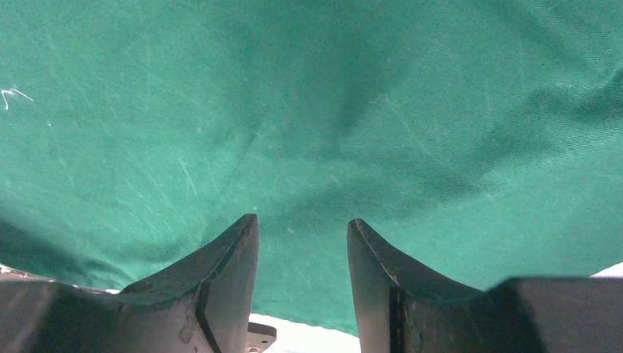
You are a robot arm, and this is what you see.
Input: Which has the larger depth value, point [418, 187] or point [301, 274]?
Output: point [301, 274]
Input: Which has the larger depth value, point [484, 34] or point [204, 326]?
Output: point [484, 34]
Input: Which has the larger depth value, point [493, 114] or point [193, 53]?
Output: point [493, 114]
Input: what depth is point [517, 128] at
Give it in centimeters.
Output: 17.1
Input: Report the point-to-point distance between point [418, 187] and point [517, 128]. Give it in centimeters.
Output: 5.7
